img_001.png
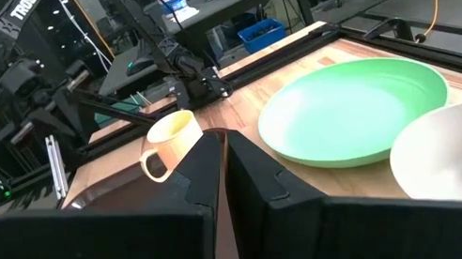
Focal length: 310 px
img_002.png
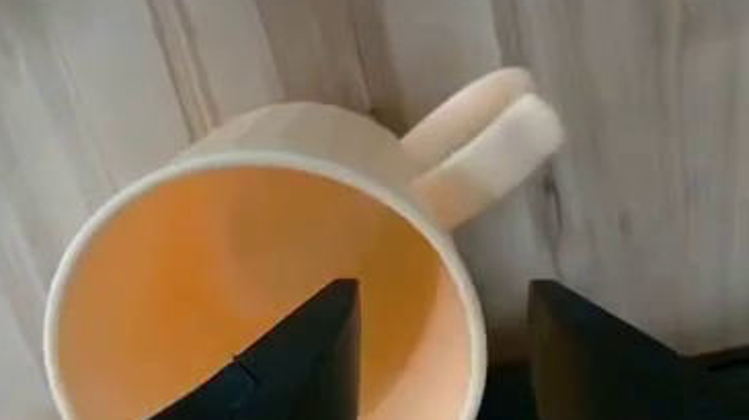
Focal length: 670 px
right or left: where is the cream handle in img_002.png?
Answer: Right
